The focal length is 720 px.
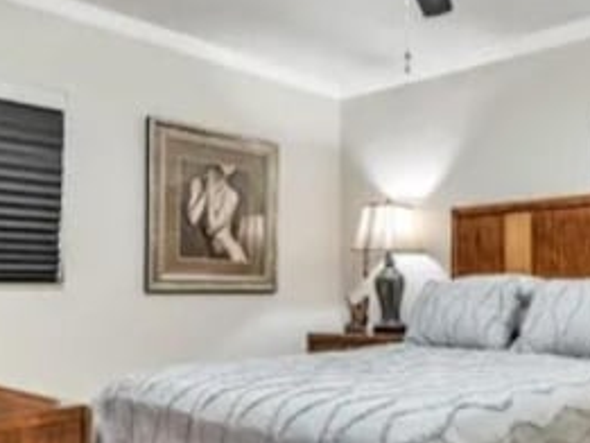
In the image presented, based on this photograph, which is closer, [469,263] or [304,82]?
[469,263]

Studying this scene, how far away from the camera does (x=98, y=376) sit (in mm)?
3878

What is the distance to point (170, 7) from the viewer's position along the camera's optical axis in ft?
12.9

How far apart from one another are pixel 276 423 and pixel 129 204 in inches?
97.2

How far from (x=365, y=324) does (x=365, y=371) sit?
2.03 meters

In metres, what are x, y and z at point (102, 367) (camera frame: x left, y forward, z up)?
(0.94, 3.91, -0.75)

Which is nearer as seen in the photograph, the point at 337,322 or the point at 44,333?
the point at 44,333

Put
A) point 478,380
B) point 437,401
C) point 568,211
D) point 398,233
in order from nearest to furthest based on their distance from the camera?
point 437,401 < point 478,380 < point 568,211 < point 398,233

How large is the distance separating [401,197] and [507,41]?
1.20 m

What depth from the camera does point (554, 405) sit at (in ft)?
6.09

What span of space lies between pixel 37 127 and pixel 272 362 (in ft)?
6.03

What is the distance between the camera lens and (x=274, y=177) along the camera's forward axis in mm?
4705

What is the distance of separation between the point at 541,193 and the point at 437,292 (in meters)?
0.87

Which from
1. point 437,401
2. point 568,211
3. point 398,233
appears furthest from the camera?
point 398,233

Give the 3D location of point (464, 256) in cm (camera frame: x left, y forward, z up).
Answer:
(-98, 405, -20)

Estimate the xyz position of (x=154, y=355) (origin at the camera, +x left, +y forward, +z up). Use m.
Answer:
(0.72, 4.11, -0.74)

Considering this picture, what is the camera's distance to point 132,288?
4.06 m

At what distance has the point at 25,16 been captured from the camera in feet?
12.5

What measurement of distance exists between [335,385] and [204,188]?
95.1 inches

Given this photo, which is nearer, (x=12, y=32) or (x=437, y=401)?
(x=437, y=401)

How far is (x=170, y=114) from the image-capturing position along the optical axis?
4.28m

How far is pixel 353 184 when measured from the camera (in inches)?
197

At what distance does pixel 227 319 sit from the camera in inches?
175
